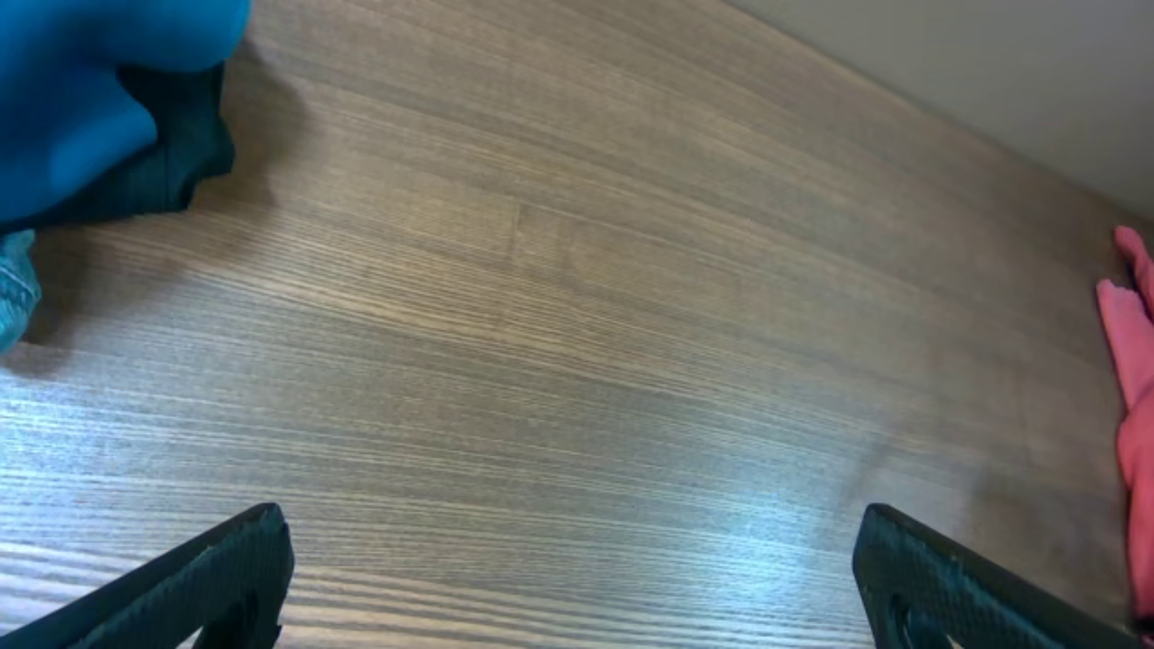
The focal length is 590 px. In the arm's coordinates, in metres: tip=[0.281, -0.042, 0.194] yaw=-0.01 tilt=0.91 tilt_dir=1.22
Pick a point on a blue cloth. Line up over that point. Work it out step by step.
Blue cloth: pixel (78, 125)
Spot straight below the gripper: (394, 548)
Gap right in the picture: about -0.140 m
Gap up in the picture: about 0.143 m
Picture right, in the arm's axes = (cos(yaw), sin(yaw)) = (cos(-0.01), sin(-0.01)) = (1.000, -0.010)
Picture up, in the arm's axes = (-sin(yaw), cos(yaw)) = (0.010, 1.000)
Move = gap right * picture right + gap up * picture up = -0.140 * (1.000, -0.010) + 0.143 * (0.010, 1.000) = (-0.139, 0.144) m
Goal = tip + move = (0.281, -0.042) + (-0.139, 0.144) = (0.142, 0.102) m
Length of the move = sqrt((-0.139)^2 + 0.144^2) = 0.200 m
Lined up already (within 0.02 m)? 0.200 >= 0.02, so no
